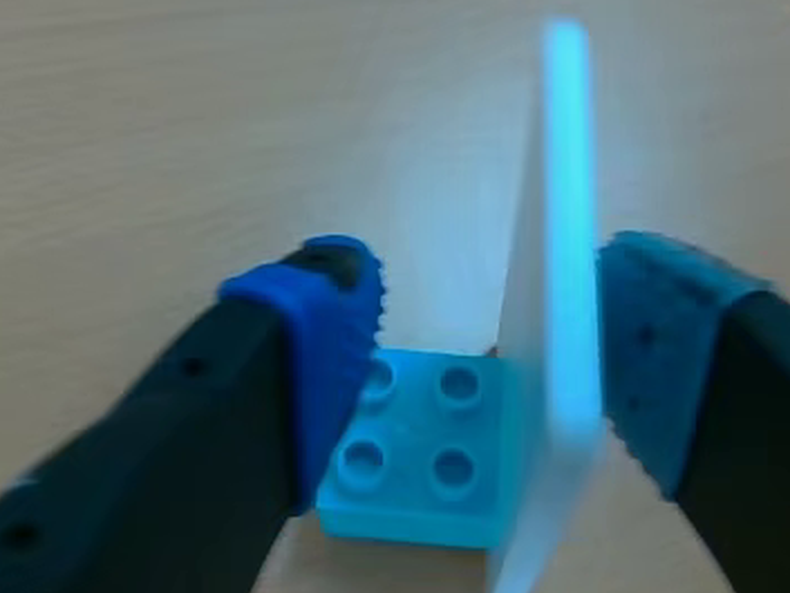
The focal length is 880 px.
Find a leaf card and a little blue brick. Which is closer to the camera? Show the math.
Leaf card: at (567, 260), depth ≈ 11.3 cm
Little blue brick: at (419, 450), depth ≈ 16.7 cm
Depths: 11.3 < 16.7
Closer: leaf card
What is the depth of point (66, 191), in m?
0.193
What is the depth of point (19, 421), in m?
0.168
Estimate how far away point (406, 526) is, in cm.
15.8
